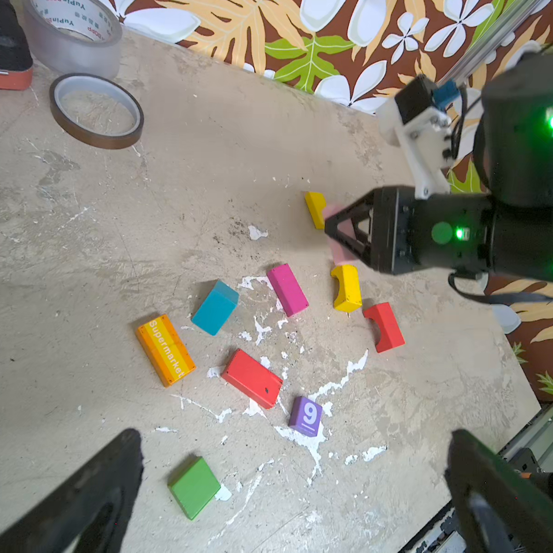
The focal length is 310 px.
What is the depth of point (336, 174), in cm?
58.4
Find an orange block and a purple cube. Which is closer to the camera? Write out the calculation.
Orange block: pixel (156, 335), depth ≈ 28.6 cm
Purple cube: pixel (307, 411), depth ≈ 33.4 cm
Depths: 28.6 < 33.4
Closer: orange block
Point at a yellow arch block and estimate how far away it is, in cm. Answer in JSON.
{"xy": [347, 302], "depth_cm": 42.0}
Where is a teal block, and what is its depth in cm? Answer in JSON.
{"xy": [218, 306], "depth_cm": 32.4}
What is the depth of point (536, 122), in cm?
14.6
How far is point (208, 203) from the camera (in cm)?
39.9
